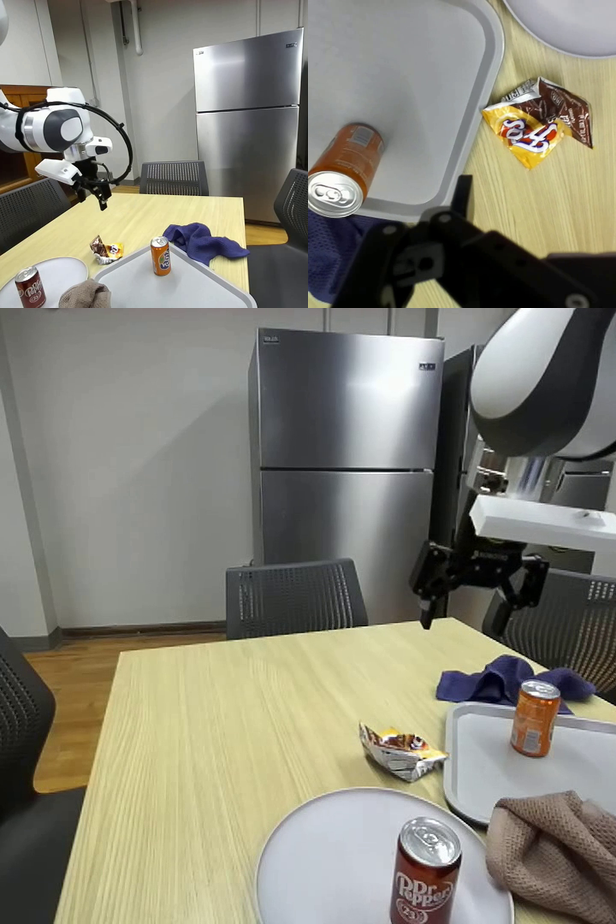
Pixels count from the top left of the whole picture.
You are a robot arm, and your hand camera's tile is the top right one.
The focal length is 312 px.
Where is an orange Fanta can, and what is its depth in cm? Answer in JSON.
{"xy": [345, 156], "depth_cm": 30.3}
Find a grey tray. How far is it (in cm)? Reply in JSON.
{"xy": [414, 85], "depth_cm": 35.7}
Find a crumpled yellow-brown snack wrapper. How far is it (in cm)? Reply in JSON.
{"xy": [518, 136], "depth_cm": 36.7}
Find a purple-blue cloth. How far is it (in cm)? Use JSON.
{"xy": [308, 252], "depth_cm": 39.2}
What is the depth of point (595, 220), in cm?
50.8
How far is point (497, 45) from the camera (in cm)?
33.5
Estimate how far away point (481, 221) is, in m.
0.475
